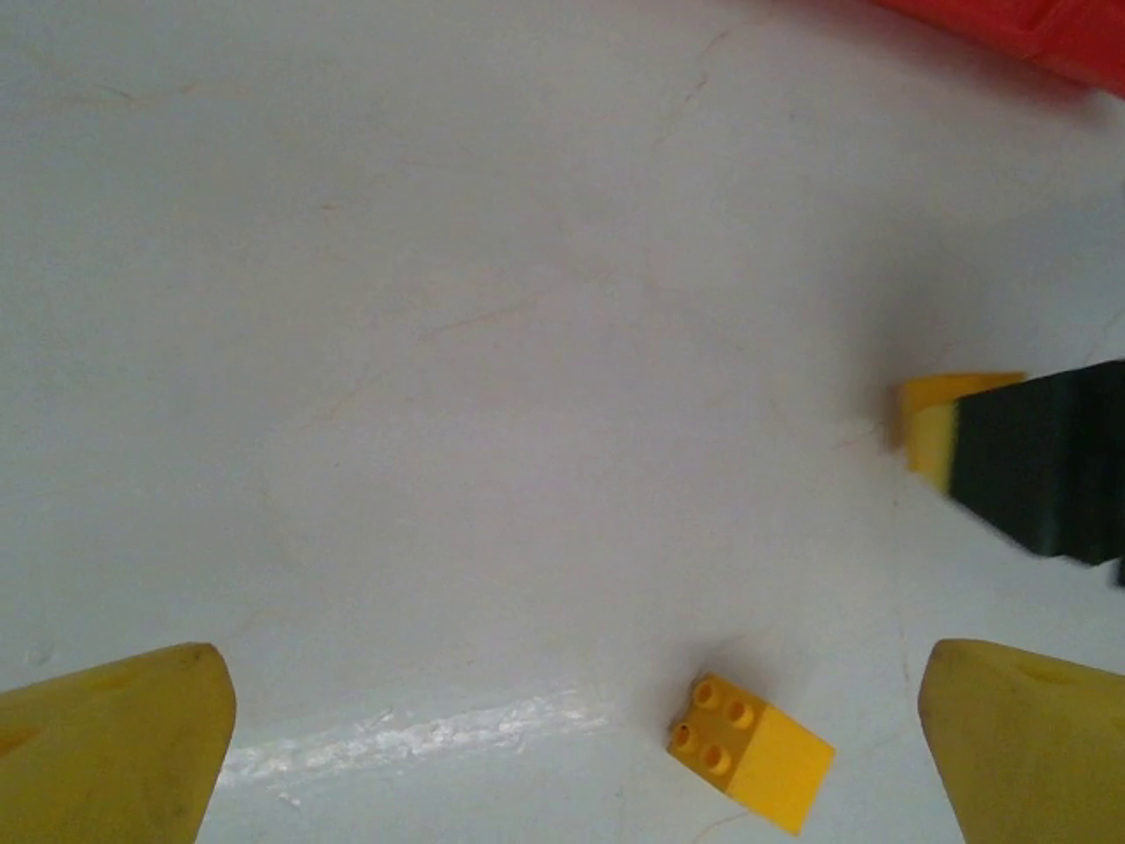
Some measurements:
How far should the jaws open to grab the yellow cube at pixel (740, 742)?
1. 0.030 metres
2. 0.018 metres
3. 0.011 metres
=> 1.
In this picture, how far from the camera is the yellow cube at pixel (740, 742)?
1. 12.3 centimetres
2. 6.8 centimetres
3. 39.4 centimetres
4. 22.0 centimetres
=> 4.
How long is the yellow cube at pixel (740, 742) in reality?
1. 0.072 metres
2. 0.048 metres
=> 2.
